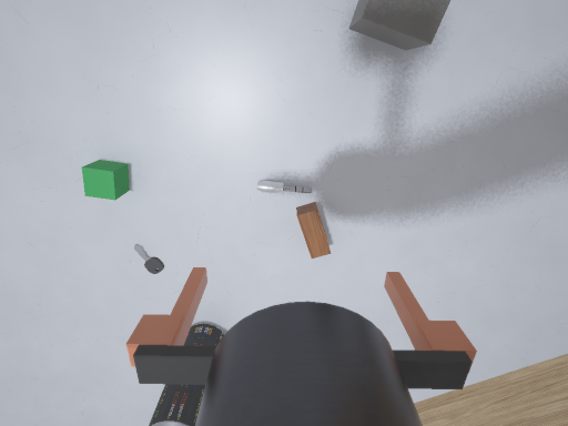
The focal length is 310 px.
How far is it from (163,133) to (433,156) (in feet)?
0.90

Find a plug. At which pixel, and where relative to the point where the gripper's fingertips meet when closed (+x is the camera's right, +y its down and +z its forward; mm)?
(280, 188), offset (-11, -62, 141)

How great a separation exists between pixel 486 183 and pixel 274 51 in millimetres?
253

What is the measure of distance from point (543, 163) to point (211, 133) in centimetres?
33.8

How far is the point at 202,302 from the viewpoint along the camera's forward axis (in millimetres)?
393

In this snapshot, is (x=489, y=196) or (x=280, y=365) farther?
(x=489, y=196)

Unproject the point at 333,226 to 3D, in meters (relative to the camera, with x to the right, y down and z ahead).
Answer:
(0.056, 0.016, 0.348)

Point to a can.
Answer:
[185, 397]

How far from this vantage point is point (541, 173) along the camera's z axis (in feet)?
1.05

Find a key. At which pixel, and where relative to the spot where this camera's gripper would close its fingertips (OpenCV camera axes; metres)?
(150, 262), offset (-0.165, 0.022, 0.190)

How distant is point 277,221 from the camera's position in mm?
346

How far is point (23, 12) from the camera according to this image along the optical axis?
270 millimetres

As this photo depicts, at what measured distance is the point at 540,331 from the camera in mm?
403

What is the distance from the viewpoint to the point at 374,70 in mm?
284

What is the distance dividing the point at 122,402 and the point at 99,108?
16.94 inches

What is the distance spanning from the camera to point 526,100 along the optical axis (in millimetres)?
292

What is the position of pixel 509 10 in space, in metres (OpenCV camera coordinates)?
(0.193, -0.173, 0.264)

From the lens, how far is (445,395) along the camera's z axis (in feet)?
5.96

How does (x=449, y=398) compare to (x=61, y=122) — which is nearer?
(x=61, y=122)

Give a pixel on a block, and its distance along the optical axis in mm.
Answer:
(313, 230), 324 mm

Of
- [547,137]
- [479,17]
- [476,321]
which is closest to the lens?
[479,17]
